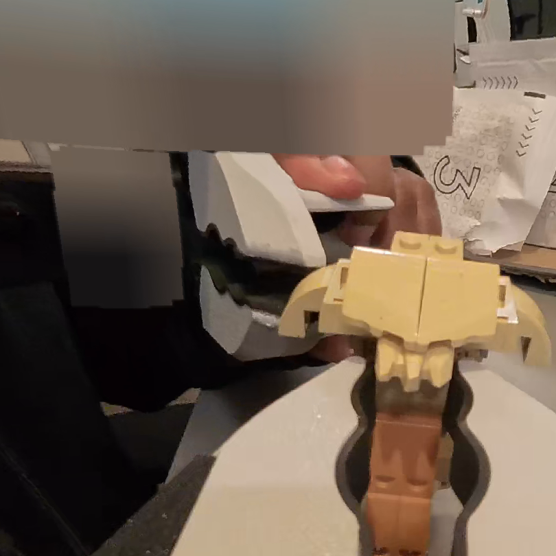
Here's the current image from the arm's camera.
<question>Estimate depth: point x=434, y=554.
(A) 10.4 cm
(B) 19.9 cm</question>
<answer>(B)</answer>
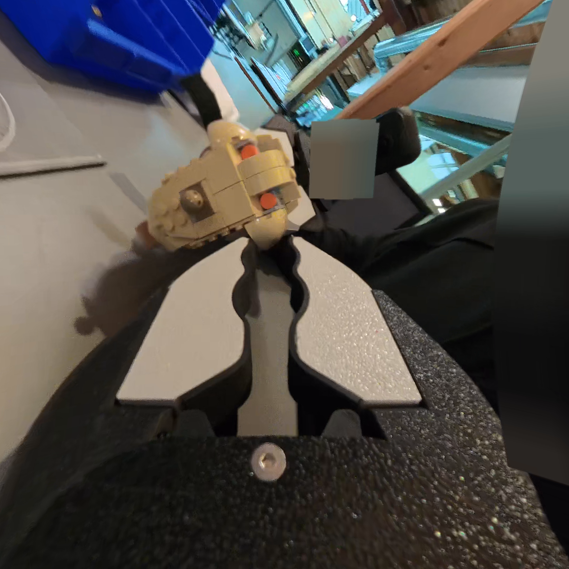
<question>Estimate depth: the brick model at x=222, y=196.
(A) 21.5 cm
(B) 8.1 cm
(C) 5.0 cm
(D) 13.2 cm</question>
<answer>(D)</answer>
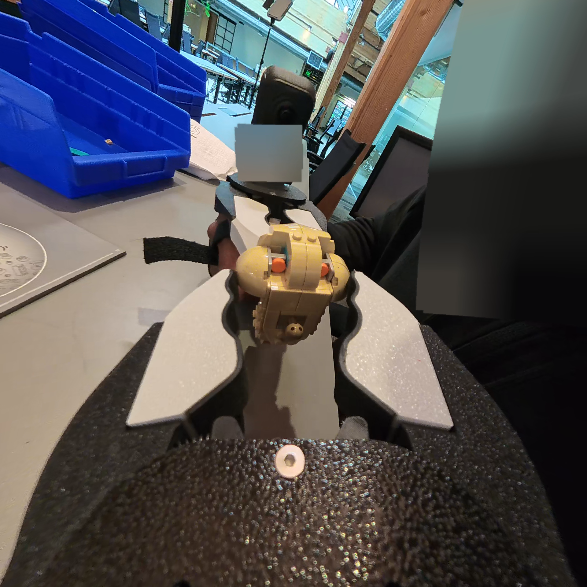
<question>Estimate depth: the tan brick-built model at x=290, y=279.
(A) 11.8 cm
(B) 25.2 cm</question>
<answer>(A)</answer>
